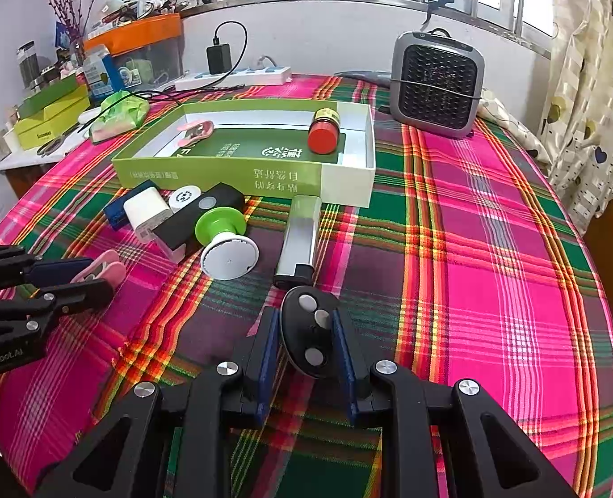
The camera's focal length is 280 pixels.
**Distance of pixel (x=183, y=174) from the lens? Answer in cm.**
Roughly 20.6 cm from the viewpoint.

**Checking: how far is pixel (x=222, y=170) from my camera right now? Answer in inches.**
Looks like 7.8 in.

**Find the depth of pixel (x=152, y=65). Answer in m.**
Somewhere near 0.523 m.

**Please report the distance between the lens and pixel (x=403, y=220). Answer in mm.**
Maybe 195 mm.

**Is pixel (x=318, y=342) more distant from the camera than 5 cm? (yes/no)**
Yes.

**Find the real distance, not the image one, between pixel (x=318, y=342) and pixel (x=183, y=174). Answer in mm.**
Close to 174 mm.

